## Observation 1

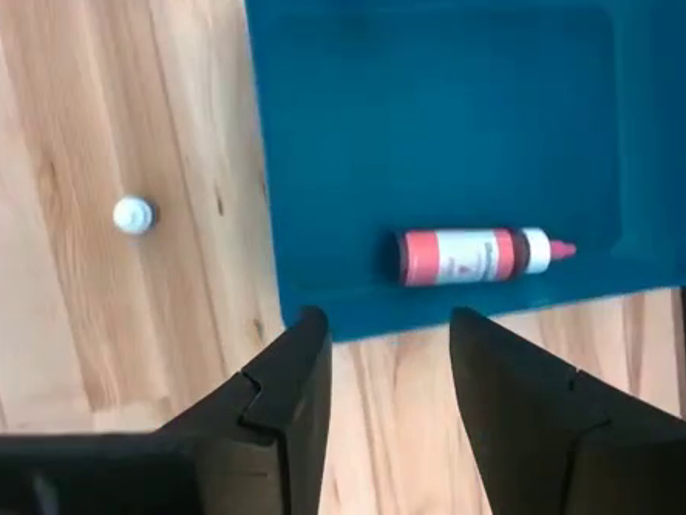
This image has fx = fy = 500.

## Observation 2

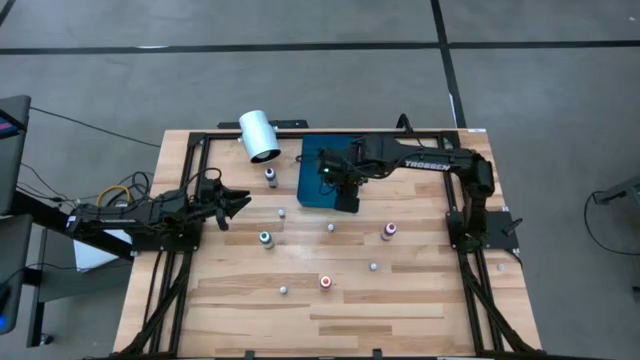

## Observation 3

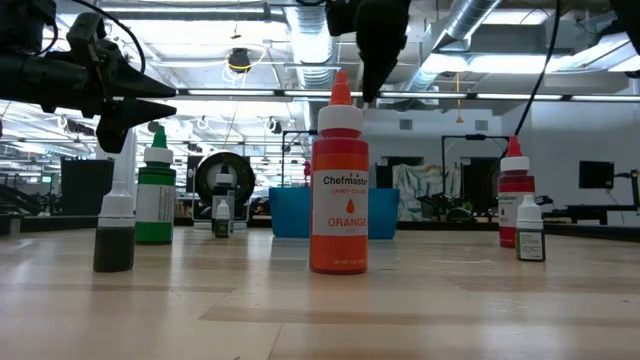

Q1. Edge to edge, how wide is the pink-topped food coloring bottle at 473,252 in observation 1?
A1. 32 mm

